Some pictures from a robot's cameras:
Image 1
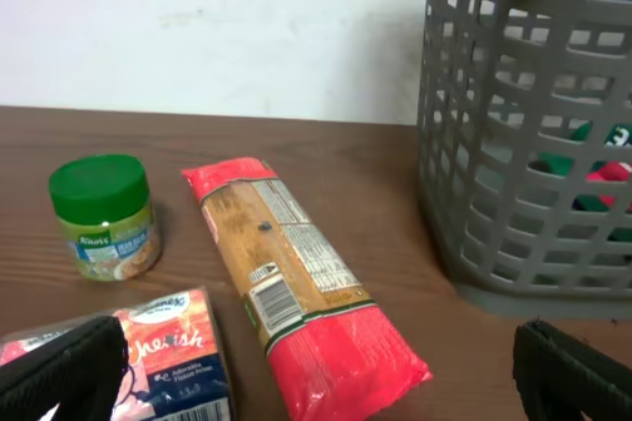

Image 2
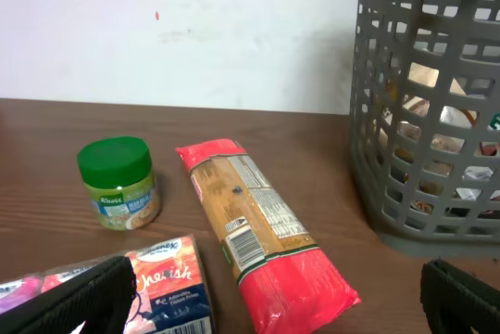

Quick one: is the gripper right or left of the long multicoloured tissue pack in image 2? right
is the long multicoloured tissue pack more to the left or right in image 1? left
